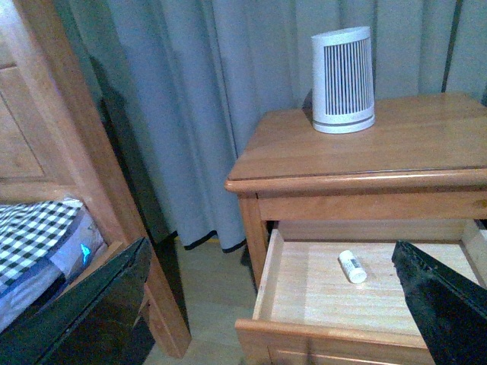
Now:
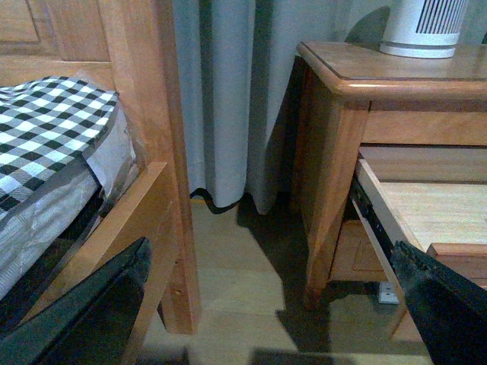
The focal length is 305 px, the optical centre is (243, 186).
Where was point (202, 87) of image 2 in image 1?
hidden
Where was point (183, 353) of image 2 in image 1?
out of view
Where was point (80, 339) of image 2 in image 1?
on the gripper
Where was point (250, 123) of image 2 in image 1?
hidden
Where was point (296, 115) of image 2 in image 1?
hidden
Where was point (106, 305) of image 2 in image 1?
on the gripper
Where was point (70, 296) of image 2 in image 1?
on the gripper
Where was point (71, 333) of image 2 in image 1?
on the gripper
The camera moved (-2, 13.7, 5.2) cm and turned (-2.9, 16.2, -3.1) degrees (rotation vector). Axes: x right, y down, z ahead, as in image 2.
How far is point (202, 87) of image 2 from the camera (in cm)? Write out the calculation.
In image 1: hidden, so can't triangulate
Depth ≈ 78.1 cm
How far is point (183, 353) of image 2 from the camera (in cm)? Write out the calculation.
In image 1: out of view, so can't triangulate
Depth ≈ 58.3 cm
